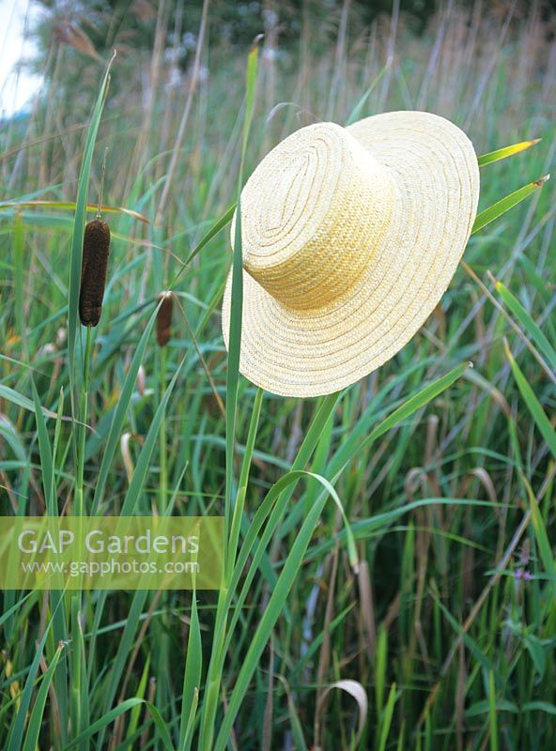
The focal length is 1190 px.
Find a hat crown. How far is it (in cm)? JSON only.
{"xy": [315, 217], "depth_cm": 125.5}
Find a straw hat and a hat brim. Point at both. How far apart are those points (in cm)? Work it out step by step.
Straw hat: pixel (349, 247), depth ≈ 126.9 cm
Hat brim: pixel (389, 275), depth ≈ 128.1 cm
Difference across the image ≈ 5.2 cm
Depth difference = 128.1 − 126.9 = 1.2 cm
Distance = √(difference across the image² + depth difference²) = √(5.2² + 1.2²) = 5.3 cm
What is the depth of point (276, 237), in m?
1.282
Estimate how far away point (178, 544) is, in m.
1.606
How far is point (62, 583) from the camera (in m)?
1.205
